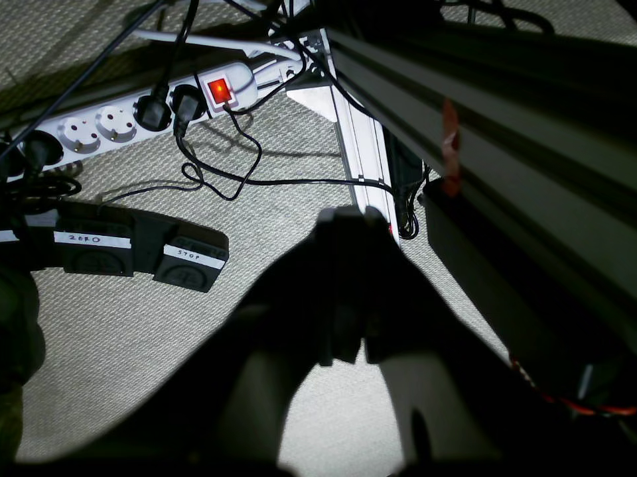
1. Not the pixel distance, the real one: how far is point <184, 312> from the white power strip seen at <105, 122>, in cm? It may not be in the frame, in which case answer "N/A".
~36.8 centimetres
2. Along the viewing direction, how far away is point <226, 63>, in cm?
The depth is 39.7 centimetres.
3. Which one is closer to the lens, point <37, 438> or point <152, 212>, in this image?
Point <152, 212>, I think.
